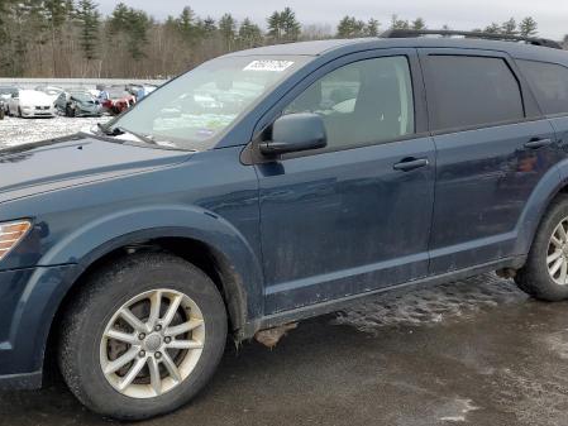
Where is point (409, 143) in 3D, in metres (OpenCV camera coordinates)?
(0.73, -0.41, 3.93)

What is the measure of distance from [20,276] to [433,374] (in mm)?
2311

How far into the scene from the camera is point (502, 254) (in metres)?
4.52

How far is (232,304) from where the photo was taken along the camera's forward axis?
3.43 meters

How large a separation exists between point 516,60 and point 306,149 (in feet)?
6.75

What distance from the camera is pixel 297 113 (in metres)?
3.55

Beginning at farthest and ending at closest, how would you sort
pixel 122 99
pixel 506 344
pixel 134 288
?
pixel 122 99 → pixel 506 344 → pixel 134 288

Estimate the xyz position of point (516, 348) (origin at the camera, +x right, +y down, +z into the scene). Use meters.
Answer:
(1.45, 0.84, 4.23)

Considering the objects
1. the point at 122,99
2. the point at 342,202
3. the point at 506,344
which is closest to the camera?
the point at 342,202

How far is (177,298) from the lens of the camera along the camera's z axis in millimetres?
3184

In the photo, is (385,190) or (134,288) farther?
(385,190)

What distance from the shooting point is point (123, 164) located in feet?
10.5

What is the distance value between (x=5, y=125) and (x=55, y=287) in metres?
23.1

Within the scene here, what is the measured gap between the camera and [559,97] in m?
4.86

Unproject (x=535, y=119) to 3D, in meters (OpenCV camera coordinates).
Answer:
(1.71, -0.64, 4.62)

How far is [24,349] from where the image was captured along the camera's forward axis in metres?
2.85

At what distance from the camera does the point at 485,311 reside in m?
4.88

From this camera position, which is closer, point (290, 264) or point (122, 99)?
point (290, 264)

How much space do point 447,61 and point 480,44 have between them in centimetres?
46

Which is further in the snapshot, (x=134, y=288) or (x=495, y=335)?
(x=495, y=335)

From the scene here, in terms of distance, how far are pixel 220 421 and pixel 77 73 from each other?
78041 mm

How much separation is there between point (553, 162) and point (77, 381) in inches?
135

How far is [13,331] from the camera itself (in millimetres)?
2807
